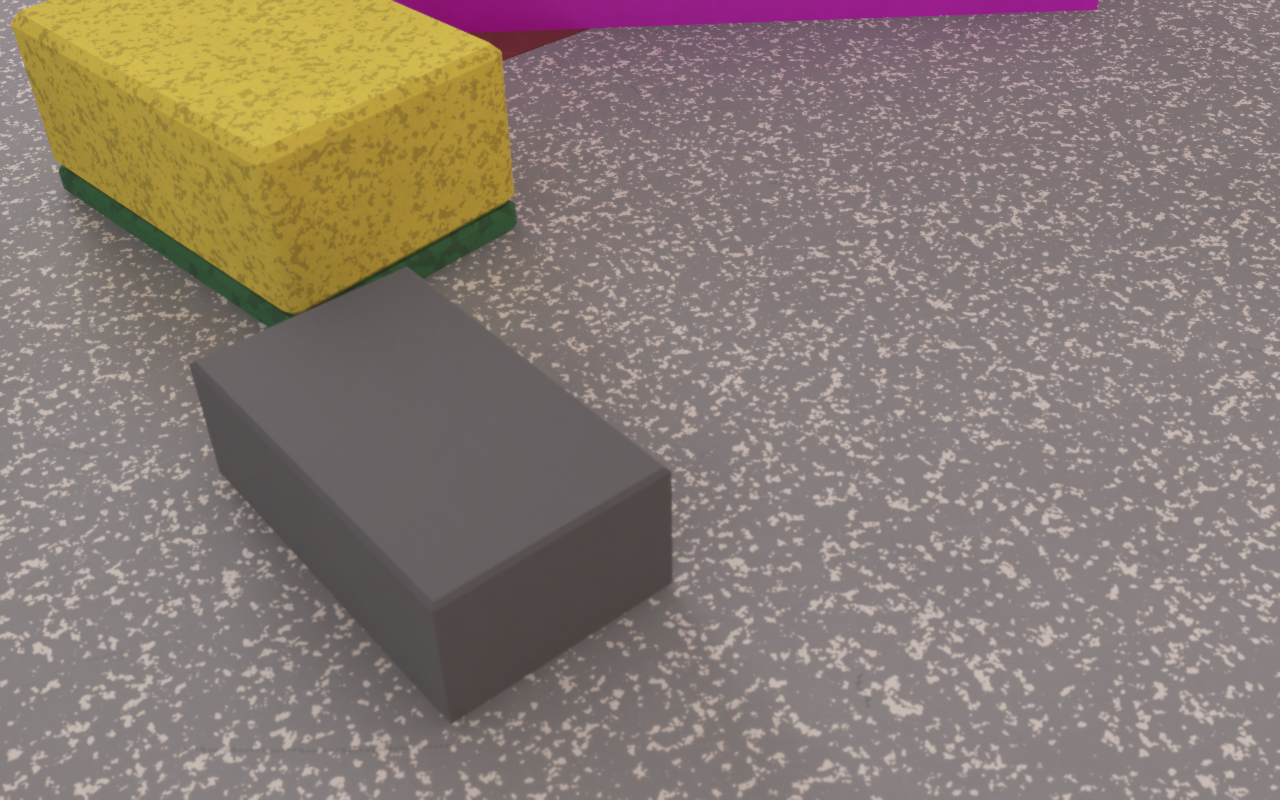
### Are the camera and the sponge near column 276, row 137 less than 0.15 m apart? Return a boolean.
False

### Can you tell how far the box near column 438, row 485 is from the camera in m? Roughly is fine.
0.20 m.

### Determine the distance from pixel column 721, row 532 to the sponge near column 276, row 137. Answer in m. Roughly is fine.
It comes to 0.10 m.

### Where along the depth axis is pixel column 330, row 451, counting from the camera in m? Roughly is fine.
It's 0.20 m away.

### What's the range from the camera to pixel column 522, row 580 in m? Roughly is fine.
Close to 0.19 m.

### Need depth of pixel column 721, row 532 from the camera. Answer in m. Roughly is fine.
The camera is 0.22 m from pixel column 721, row 532.

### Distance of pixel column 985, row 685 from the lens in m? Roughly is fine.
Roughly 0.20 m from the viewpoint.

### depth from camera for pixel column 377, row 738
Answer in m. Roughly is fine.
Looks like 0.19 m.

